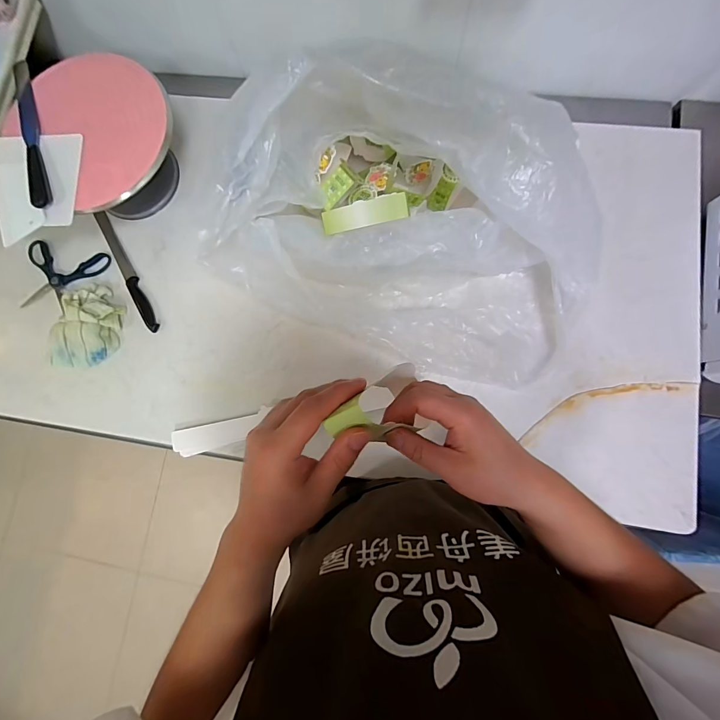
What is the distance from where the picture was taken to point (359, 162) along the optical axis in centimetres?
68.9

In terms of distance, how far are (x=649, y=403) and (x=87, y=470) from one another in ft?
6.443

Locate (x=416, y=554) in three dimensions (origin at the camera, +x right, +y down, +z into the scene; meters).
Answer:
(0.050, 0.178, 0.333)

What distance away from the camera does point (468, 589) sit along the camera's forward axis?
0.289 m

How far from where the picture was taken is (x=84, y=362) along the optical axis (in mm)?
659

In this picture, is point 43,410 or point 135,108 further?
point 43,410

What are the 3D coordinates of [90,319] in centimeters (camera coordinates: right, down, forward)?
(-49.8, -7.5, 65.1)

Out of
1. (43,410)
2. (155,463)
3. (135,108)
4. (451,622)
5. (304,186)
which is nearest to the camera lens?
(451,622)

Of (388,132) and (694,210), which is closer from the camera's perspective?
(388,132)

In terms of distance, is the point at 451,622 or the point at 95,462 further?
the point at 95,462

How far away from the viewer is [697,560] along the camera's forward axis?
816 millimetres

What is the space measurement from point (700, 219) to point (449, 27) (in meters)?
0.562

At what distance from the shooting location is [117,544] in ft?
4.927

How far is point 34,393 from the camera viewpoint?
0.681 metres

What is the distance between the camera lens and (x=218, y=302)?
686 mm

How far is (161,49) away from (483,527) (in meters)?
1.062

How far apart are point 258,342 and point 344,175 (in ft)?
1.074

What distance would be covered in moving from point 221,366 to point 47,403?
33.7 cm

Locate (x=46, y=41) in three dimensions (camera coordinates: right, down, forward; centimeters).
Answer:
(-64.4, -65.3, 71.7)

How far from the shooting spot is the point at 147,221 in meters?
0.721

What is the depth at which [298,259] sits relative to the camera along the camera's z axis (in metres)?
0.597

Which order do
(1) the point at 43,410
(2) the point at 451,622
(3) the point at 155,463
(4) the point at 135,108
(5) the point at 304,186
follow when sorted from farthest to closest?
(3) the point at 155,463 > (1) the point at 43,410 > (4) the point at 135,108 > (5) the point at 304,186 > (2) the point at 451,622

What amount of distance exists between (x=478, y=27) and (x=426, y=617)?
856 millimetres
